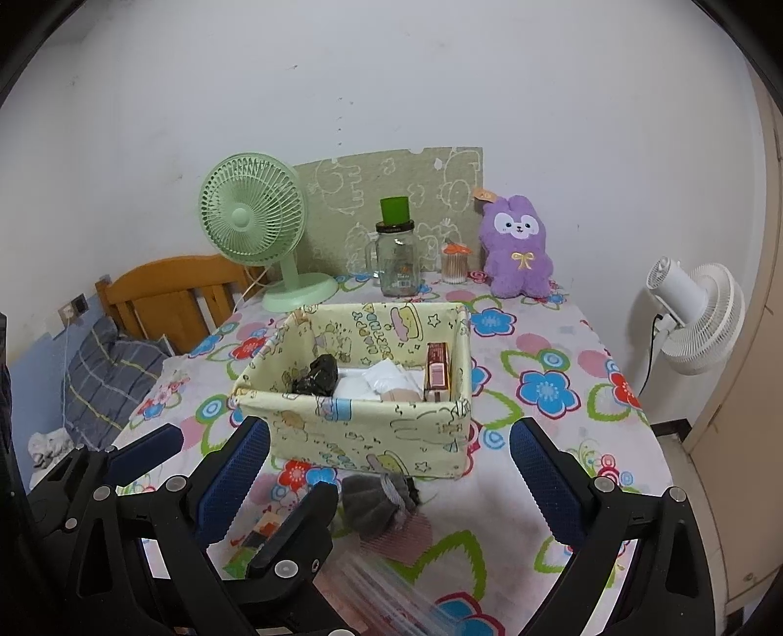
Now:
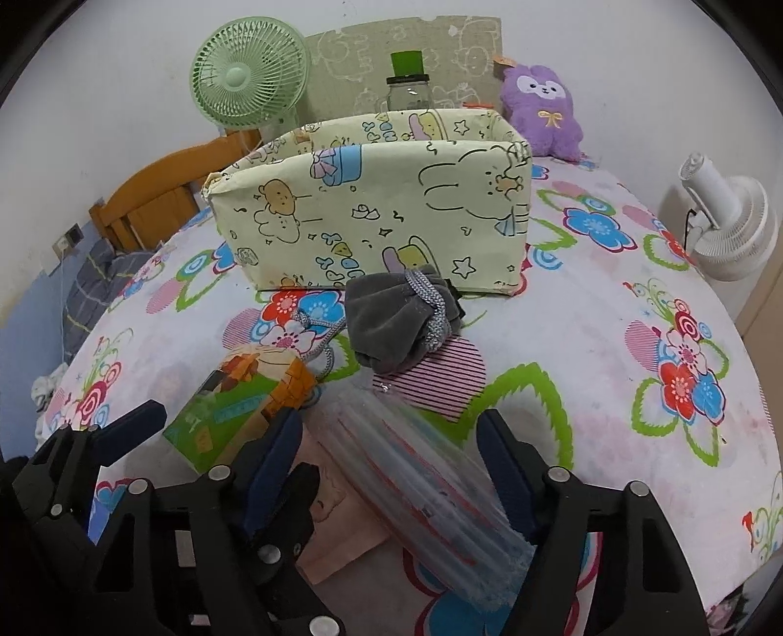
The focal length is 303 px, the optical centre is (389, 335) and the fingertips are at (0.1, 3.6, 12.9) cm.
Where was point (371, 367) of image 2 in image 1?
[358, 534]
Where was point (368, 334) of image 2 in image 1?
[357, 520]
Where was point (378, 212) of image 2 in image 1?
[363, 437]
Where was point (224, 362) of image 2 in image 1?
[262, 526]
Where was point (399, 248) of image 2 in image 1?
[377, 455]
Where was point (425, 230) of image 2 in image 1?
[395, 448]
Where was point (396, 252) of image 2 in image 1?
[375, 457]
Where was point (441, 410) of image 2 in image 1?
[403, 560]
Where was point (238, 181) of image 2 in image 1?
[261, 403]
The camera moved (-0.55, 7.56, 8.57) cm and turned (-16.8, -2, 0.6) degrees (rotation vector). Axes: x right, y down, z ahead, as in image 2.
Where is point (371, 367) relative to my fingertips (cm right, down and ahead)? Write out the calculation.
Same point in image 1: (358, 534)
Lens distortion: too large to triangulate
Estimated depth ≈ 14.6 cm
Right of the camera = (x − centre x) × depth ÷ focal length = (371 − 389) × 14.6 ÷ 303 = -0.9 cm
Down from the camera = (y − centre y) × depth ÷ focal length = (367 − 335) × 14.6 ÷ 303 = 1.5 cm
Offset = (right, down, depth) − fingertips = (-0.9, 1.5, 14.6) − (0.1, 3.6, 12.9) = (-1.0, -2.1, 1.7) cm
Is that point where the fingertips would close? no
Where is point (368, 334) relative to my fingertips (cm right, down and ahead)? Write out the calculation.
Same point in image 1: (357, 520)
Lens distortion: too large to triangulate
Estimated depth ≈ 13.9 cm
Right of the camera = (x − centre x) × depth ÷ focal length = (368 − 389) × 13.9 ÷ 303 = -1.0 cm
Down from the camera = (y − centre y) × depth ÷ focal length = (334 − 335) × 13.9 ÷ 303 = 0.0 cm
Offset = (right, down, depth) − fingertips = (-1.0, 0.0, 13.9) − (0.1, 3.6, 12.9) = (-1.1, -3.6, 1.0) cm
Is that point where the fingertips would close? no
